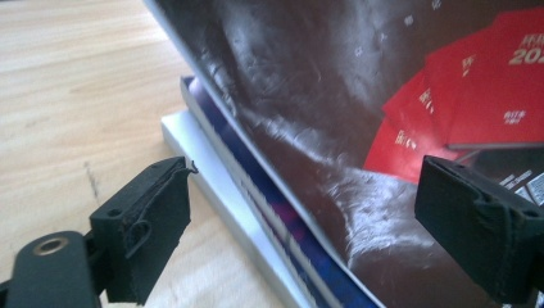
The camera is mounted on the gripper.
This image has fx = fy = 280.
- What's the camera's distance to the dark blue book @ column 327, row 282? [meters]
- around 0.122 m
